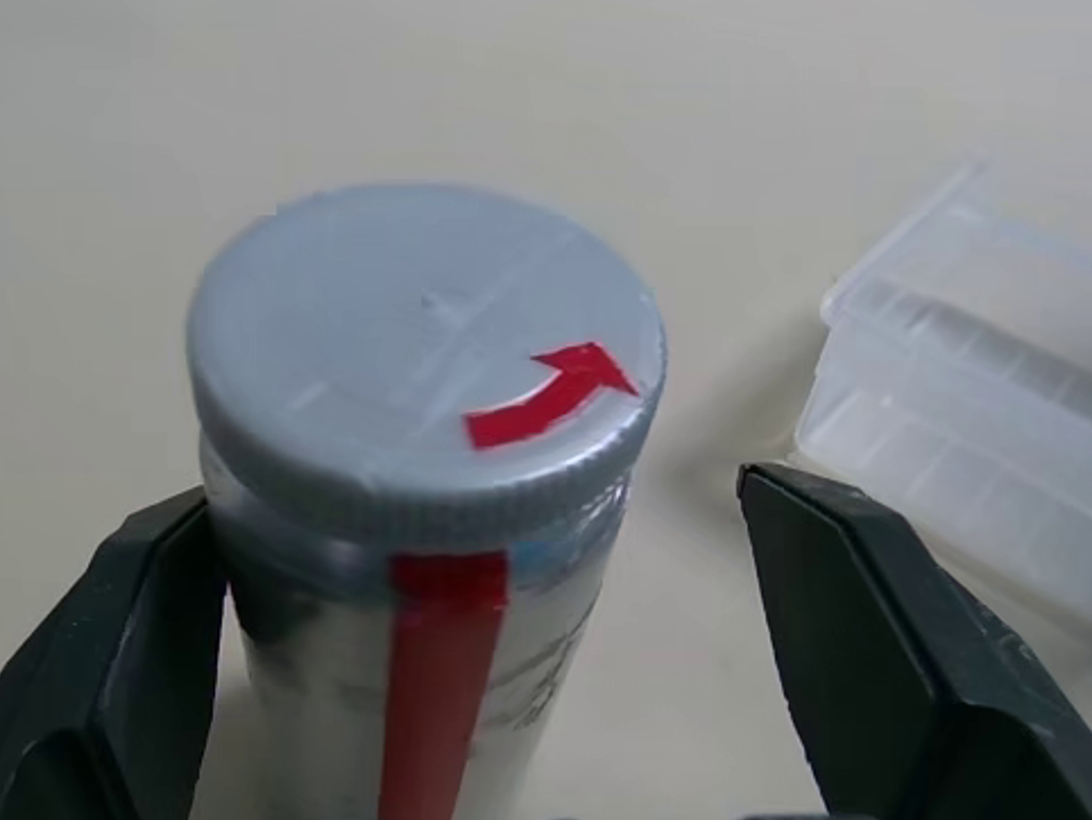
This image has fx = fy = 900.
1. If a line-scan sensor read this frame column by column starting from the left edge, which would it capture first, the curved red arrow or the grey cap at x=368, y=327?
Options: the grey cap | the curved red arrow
the grey cap
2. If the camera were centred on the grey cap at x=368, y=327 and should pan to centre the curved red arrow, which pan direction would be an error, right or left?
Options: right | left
left
